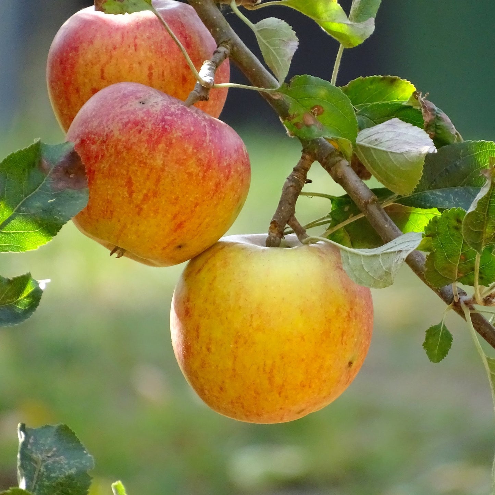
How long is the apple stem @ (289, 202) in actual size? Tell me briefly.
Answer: close to 4.0cm
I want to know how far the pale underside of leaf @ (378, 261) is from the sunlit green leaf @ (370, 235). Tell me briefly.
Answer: Around 6.6cm, point to point.
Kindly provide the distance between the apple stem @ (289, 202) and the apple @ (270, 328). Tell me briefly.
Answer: Straight line: 5.2cm.
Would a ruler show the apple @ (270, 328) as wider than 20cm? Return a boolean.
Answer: False
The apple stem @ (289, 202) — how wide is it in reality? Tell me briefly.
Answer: Around 0.6cm, I'd say.
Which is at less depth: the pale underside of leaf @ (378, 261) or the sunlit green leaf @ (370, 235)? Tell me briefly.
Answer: the pale underside of leaf
